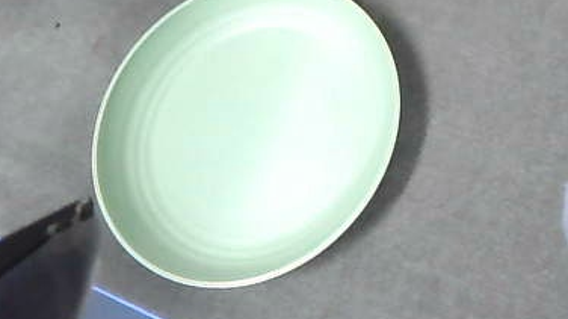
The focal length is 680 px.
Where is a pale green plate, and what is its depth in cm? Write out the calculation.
Position in the image: (245, 133)
Edges: (127, 249), (364, 12)
Size in pixels = sqrt((364 - 127)^2 + (249 - 12)^2) = 335 px
Physical size ≈ 19.8 cm
Distance from the camera = focal length * physical size / size in pixels = 680 * 19.8 / 335 = 40.2 cm
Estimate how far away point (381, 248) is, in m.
0.379
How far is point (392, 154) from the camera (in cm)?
39.8
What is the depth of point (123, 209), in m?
0.423
